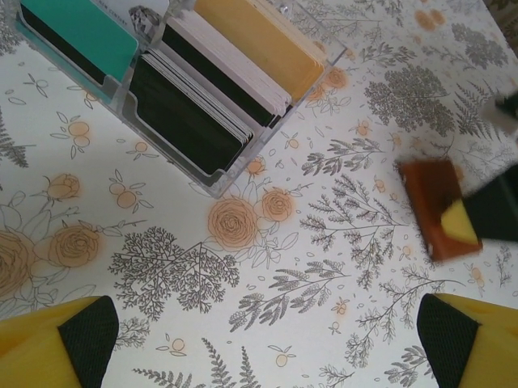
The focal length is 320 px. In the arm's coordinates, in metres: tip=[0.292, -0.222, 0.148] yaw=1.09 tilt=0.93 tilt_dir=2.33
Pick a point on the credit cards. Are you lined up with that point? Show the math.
Credit cards: at (203, 106)
Going straight down, the gripper lands at: (187, 322)
Gap right in the picture ≈ -0.011 m (measured in the arm's xy plane; from this camera angle, the point appears right of the landing spot)
Gap up in the picture ≈ 0.126 m
Picture right, in the arm's axes = (cos(yaw), sin(yaw)) = (cos(1.09), sin(1.09)) = (0.462, 0.887)
Picture up, in the arm's axes = (-sin(yaw), cos(yaw)) = (-0.887, 0.462)
Move = gap right * picture right + gap up * picture up = -0.011 * (0.462, 0.887) + 0.126 * (-0.887, 0.462) = (-0.117, 0.048) m
Goal = tip + move = (0.292, -0.222) + (-0.117, 0.048) = (0.175, -0.174) m
Distance to move = sqrt((-0.117)^2 + 0.048^2) = 0.126 m
Lined up (within 0.02 m)? 0.126 >= 0.02, so no
